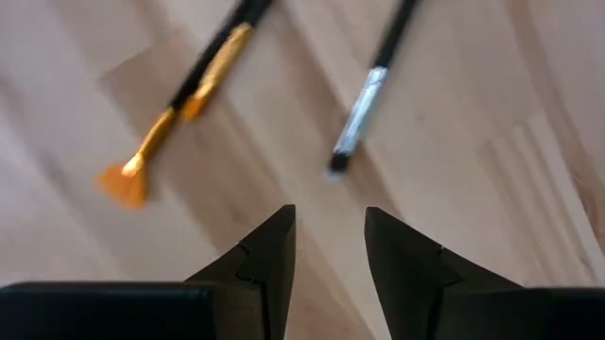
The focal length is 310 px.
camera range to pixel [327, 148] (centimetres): 14.7
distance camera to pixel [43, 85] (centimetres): 13.0
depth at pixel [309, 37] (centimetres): 13.8
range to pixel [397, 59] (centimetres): 14.3
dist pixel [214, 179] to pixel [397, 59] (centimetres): 10.3
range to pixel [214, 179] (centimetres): 14.4
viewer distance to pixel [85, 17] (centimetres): 12.7
